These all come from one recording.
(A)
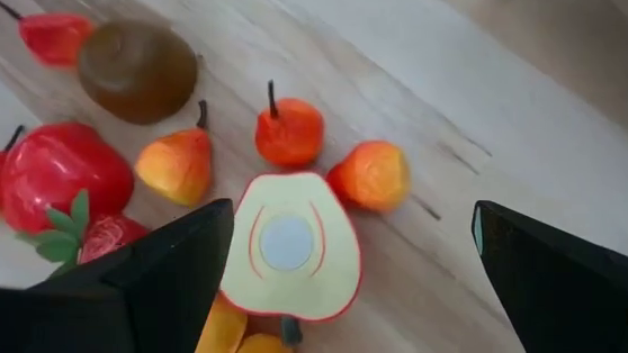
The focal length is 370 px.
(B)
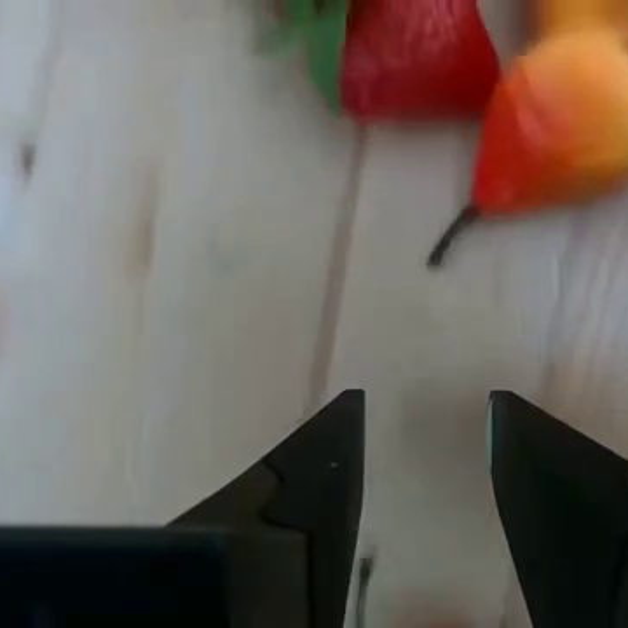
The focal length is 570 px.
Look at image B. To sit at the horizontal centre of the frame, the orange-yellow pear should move left.
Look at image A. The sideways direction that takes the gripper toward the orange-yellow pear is left.
